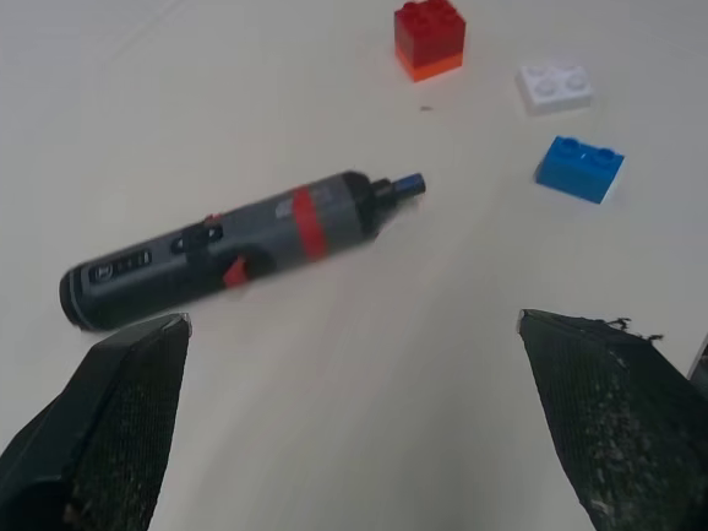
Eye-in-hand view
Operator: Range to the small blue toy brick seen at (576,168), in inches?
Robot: approximately 8.9 in
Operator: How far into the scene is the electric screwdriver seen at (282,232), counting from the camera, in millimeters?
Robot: approximately 218 mm
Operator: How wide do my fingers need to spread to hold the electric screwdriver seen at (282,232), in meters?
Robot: approximately 0.033 m
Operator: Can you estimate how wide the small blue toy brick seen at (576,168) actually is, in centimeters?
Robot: approximately 3.1 cm
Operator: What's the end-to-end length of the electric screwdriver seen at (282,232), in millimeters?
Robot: approximately 176 mm
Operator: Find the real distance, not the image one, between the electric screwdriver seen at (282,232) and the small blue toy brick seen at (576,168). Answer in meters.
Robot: approximately 0.140 m
